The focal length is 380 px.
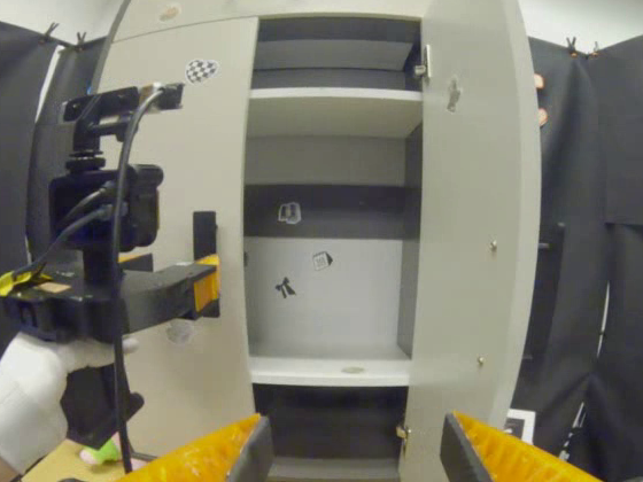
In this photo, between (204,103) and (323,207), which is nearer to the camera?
(204,103)

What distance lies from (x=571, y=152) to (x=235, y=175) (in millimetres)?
1033

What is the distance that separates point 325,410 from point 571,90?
132.5cm

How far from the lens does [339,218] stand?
29.91 inches

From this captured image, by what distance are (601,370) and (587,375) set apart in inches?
2.56

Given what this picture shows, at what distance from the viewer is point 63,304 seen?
0.158 m

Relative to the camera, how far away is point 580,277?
0.944 metres

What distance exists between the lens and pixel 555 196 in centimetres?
94.4

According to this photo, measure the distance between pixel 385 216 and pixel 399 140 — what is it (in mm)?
183

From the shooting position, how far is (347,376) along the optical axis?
520 millimetres

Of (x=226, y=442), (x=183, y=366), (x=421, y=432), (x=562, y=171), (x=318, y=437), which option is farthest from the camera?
(x=562, y=171)

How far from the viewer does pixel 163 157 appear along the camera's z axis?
462 millimetres

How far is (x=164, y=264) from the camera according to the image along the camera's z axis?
47.2 centimetres

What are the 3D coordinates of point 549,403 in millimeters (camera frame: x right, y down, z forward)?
(783, 620, 970)

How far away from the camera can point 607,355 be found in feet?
2.890

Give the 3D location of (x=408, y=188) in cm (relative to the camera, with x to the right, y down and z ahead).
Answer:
(16.0, -11.3, 66.8)

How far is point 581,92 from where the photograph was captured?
0.929m

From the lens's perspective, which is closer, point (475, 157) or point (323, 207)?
point (475, 157)

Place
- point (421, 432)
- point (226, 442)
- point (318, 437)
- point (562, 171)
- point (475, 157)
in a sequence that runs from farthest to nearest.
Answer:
point (562, 171)
point (318, 437)
point (421, 432)
point (475, 157)
point (226, 442)

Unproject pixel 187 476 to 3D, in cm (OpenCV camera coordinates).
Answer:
(-4.5, 8.2, 8.7)

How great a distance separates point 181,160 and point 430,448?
1.706ft

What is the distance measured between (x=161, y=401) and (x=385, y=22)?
75.1 cm
